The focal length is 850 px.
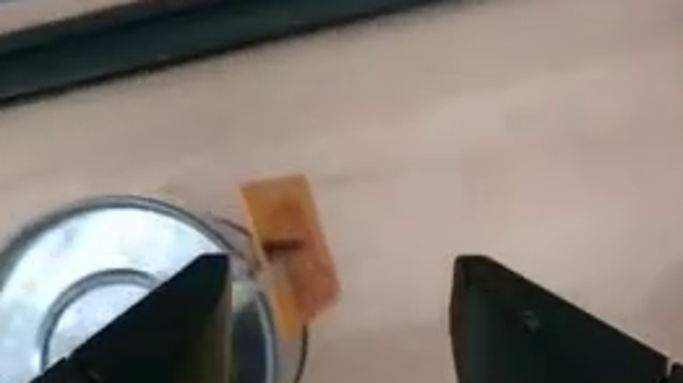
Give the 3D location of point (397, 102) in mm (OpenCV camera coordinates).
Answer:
(18, -30, 285)

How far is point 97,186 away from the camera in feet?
0.93

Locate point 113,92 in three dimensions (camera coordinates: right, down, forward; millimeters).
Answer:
(-79, -34, 286)

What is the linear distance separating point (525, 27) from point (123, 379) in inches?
9.50

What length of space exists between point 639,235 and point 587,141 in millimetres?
34

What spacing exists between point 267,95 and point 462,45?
0.222 ft

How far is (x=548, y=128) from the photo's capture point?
0.28 m

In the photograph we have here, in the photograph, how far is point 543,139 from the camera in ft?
0.93

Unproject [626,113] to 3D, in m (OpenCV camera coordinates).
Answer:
(0.092, -0.026, 0.283)

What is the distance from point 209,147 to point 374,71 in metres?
0.06

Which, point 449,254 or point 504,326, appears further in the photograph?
point 449,254

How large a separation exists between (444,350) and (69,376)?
21.8 cm

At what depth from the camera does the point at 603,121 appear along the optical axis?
11.15 inches

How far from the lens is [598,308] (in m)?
0.28

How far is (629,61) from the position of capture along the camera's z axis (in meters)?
0.28

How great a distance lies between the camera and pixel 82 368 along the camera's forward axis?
7.1 centimetres

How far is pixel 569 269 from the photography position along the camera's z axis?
0.916ft

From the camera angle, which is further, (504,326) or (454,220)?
(454,220)

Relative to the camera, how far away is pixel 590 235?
0.919 feet

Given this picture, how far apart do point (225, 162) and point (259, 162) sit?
0.01m
